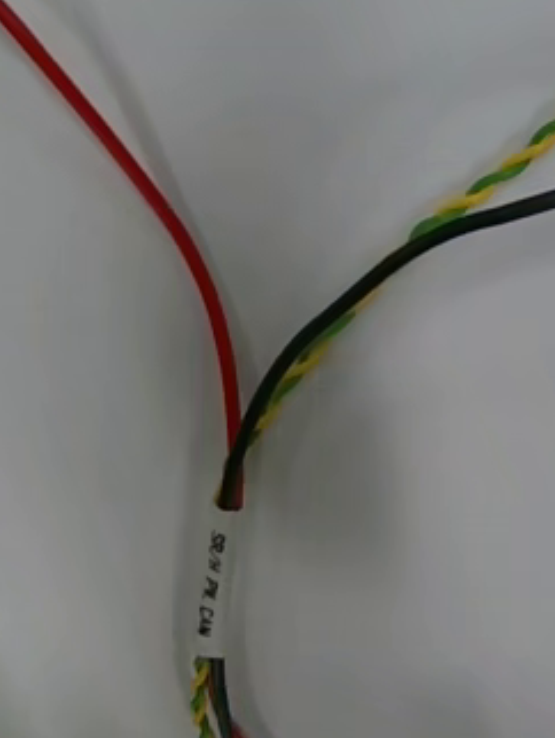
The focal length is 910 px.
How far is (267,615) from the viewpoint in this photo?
131 millimetres

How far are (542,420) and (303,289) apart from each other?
35 mm

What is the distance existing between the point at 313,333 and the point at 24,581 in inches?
2.30

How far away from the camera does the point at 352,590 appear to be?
0.421 ft

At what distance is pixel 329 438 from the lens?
11.9 centimetres

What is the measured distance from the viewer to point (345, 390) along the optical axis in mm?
116

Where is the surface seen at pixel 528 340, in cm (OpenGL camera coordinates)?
(3.1, 0.4, -11.2)

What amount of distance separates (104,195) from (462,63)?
0.145 ft

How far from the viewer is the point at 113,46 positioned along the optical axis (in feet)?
0.33

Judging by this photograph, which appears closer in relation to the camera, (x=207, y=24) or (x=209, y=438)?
(x=207, y=24)

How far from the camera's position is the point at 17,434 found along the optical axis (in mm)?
123

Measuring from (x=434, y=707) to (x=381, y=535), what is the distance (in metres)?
0.03

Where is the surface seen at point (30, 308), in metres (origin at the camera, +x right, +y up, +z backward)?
(-0.032, 0.008, -0.115)

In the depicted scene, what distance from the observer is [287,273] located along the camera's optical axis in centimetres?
11.1

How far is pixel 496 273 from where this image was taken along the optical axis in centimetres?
10.9

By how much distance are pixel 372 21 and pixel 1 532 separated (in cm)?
8.5

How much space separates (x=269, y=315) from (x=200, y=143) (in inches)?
0.89

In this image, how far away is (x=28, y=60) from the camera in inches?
4.05

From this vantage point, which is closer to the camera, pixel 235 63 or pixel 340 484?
pixel 235 63

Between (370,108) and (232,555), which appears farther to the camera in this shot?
(232,555)

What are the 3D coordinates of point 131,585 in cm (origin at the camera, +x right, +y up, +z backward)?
(-2.1, -3.1, -13.1)
